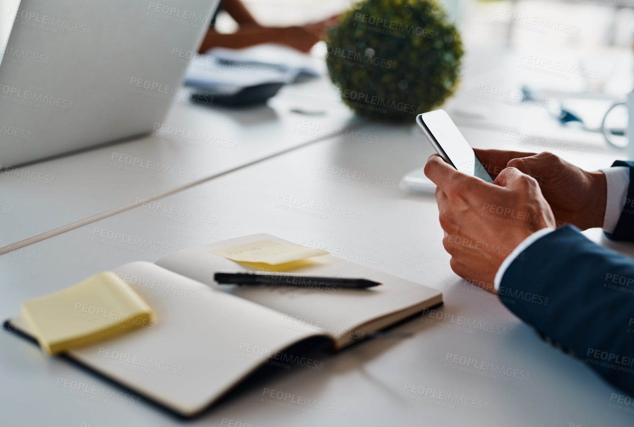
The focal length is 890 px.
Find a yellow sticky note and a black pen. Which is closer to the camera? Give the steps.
Yellow sticky note: at (86, 313), depth ≈ 61.2 cm
Black pen: at (288, 280), depth ≈ 67.6 cm
Compare the depths: 61.2 < 67.6
Closer to the camera: yellow sticky note
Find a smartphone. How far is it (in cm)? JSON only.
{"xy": [451, 143], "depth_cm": 81.3}
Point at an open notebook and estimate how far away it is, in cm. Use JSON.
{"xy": [234, 322], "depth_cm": 61.4}
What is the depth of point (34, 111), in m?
0.937
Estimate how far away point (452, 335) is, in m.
0.664
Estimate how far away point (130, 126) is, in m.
1.113
